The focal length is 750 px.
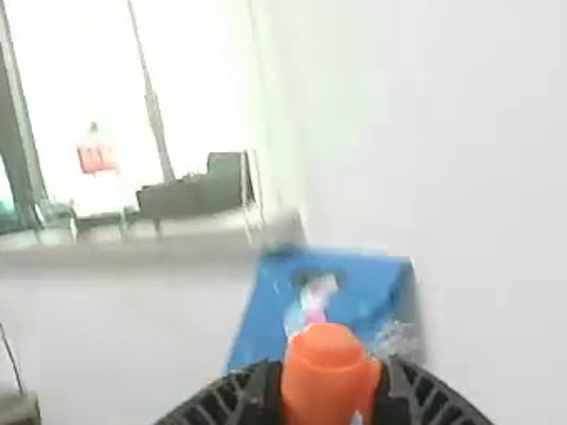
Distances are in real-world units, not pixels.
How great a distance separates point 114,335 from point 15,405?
0.340m

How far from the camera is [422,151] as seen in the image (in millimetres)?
642

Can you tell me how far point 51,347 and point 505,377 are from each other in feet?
2.684

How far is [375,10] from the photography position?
2.165 ft

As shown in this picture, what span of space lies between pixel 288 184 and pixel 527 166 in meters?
0.276

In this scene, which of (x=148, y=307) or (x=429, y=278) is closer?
(x=429, y=278)

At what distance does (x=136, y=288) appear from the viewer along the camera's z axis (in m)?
1.006

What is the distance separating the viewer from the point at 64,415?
1223mm

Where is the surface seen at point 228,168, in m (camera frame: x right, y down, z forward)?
(-0.061, -0.050, 0.862)

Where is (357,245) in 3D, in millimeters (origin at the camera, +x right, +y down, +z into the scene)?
(70, 31, 714)

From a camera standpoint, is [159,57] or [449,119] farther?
[159,57]

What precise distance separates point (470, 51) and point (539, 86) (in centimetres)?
6.8

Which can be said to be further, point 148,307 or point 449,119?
point 148,307

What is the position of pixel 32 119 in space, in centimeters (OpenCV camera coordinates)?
(-43.6, -16.2, 140.1)

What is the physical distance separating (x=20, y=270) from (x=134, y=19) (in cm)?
44.8

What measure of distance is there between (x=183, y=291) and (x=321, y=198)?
27.1cm

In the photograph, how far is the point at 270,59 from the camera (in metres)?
0.769

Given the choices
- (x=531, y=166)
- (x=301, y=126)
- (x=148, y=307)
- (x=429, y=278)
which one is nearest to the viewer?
(x=531, y=166)

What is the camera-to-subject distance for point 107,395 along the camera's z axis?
3.637 ft

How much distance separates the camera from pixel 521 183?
0.574m

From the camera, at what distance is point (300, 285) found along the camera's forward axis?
736 mm

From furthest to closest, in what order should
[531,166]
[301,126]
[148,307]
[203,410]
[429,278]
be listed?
1. [148,307]
2. [301,126]
3. [429,278]
4. [531,166]
5. [203,410]

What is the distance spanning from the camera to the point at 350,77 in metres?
0.693
